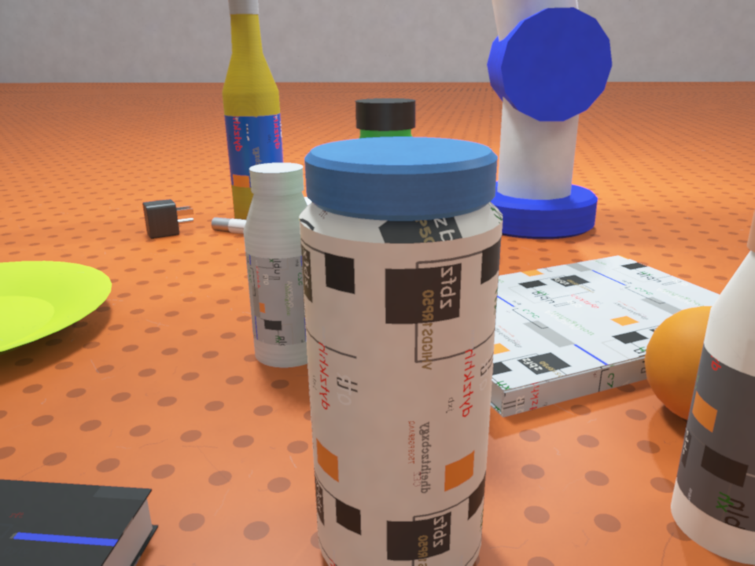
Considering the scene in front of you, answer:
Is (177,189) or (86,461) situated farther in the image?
(177,189)

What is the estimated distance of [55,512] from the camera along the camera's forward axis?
8.95 inches

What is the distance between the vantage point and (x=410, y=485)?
19.0 cm

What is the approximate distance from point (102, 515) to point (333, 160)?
0.161 meters

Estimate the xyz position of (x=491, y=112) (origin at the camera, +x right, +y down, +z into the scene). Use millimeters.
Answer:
(338, -509, 1809)

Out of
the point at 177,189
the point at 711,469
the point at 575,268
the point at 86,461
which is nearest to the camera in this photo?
the point at 711,469

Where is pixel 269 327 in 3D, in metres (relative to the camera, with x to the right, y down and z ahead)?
(-0.064, 0.026, 0.360)

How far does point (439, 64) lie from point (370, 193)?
3.460m

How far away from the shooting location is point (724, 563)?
0.742 ft

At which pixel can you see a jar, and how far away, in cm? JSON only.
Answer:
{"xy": [400, 345], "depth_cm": 17.2}

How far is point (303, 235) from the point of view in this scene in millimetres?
182

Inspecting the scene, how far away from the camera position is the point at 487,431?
20.6 centimetres

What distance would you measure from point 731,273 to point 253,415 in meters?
0.417

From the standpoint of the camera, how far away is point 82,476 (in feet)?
0.905

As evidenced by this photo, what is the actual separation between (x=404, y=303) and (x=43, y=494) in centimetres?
17.2

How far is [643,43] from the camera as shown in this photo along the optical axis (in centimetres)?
317.4

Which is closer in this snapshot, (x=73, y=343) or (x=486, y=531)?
(x=486, y=531)

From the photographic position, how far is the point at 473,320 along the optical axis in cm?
17.8
